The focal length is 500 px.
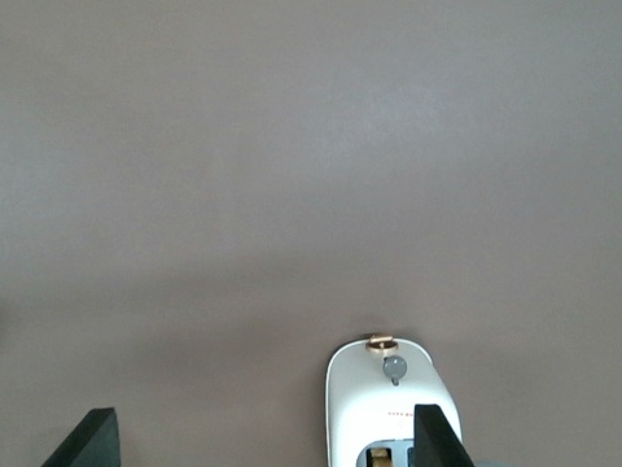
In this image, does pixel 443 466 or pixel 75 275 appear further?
pixel 75 275

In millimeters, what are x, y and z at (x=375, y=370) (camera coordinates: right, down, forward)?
(70, 150, 553)

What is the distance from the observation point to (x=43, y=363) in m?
0.67

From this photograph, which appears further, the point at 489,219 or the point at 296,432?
the point at 296,432

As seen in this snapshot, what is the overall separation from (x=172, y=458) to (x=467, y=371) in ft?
1.37

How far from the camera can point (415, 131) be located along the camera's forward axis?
0.62m

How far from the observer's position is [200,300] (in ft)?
2.16

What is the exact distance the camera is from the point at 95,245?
2.139 ft

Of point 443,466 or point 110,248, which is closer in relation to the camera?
point 443,466

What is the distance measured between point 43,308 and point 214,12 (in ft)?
1.47

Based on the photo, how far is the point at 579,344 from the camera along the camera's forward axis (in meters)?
0.65

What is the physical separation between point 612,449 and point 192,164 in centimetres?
66.6

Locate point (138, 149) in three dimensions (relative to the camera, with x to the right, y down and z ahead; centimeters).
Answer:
(-22.1, -10.7, 63.5)

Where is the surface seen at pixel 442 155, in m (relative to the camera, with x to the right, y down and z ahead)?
(0.163, -0.098, 0.627)

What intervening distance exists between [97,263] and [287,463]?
0.37m

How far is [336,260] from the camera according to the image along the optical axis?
2.120 feet

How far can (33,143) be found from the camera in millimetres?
637

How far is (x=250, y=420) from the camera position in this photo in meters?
0.68

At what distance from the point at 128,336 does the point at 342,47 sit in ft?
1.53

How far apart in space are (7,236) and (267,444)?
1.464ft

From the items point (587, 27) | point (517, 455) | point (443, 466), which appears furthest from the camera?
point (517, 455)

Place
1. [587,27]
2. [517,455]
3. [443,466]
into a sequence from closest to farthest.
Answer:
[443,466] < [587,27] < [517,455]

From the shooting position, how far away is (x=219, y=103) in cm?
62.6
